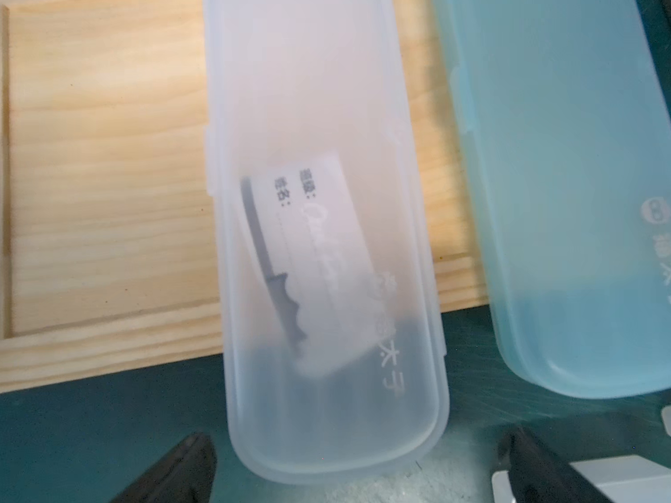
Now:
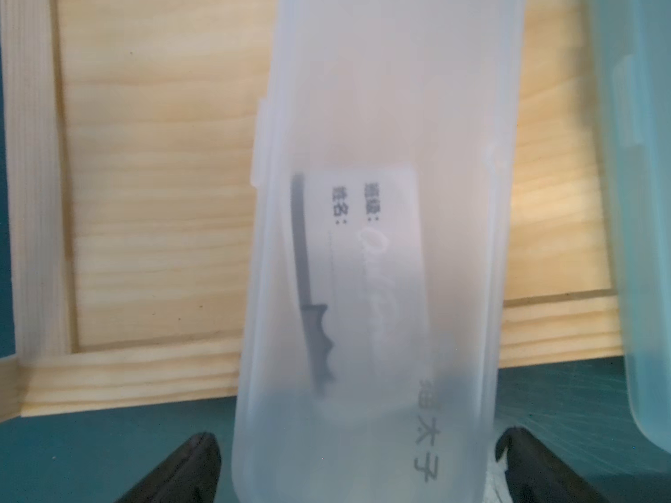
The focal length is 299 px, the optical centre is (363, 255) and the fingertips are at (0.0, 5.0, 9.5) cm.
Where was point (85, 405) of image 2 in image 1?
[15, 385]
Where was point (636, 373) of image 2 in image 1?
[497, 318]
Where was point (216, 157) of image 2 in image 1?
[145, 164]
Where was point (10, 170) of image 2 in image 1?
out of view
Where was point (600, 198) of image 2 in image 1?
[460, 180]
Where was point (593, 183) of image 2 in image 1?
[454, 168]
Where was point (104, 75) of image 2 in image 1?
[47, 103]
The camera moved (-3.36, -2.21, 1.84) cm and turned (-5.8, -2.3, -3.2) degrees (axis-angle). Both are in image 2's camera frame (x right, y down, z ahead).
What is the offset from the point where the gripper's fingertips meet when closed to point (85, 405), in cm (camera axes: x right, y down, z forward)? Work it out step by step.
In image 1: (15, 385)
Lens distortion: small
Without the rotation = (15, 385) rotated by (5.8, 2.3, 3.2) degrees = (47, 328)
Parallax in y = 328 − 405 = -77 px
Pixels from centre = 328 − 255 = 73 px
Depth = (focal length × move down − pixels from centre × move ahead) / parallax = (299 × (-2.21) − 73 × 1.84) / (-77) = (-660.79 − 134.32) / (-77) = -795.11 / (-77) = 10.3 cm
Right of the camera ≈ -9.6 cm
Down from the camera ≈ 4.8 cm
From the fingertips = (right, down, depth) − fingertips = (-9.6, 4.8, 10.3) − (0.0, 5.0, 9.5) = (-9.6, -0.2, 0.8) cm
Is that point where the fingertips would close? no
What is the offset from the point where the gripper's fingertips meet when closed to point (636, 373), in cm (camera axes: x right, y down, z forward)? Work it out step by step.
In image 1: (497, 318)
Lens distortion: small
Without the rotation = (497, 318) rotated by (5.8, 2.3, 3.2) degrees = (506, 296)
Parallax in x = 506 − 636 = -130 px
Pixels from centre = 506 − 363 = 143 px
Depth = (focal length × move right − pixels from centre × move ahead) / parallax = (299 × (-3.36) − 143 × 1.84) / (-130) = (-1004.64 − 263.12) / (-130) = -1267.76 / (-130) = 9.8 cm
Right of the camera ≈ 9.0 cm
Down from the camera ≈ 3.6 cm
From the fingertips = (right, down, depth) − fingertips = (9.0, 3.6, 9.8) − (0.0, 5.0, 9.5) = (9.0, -1.4, 0.3) cm
Is that point where the fingertips would close? no
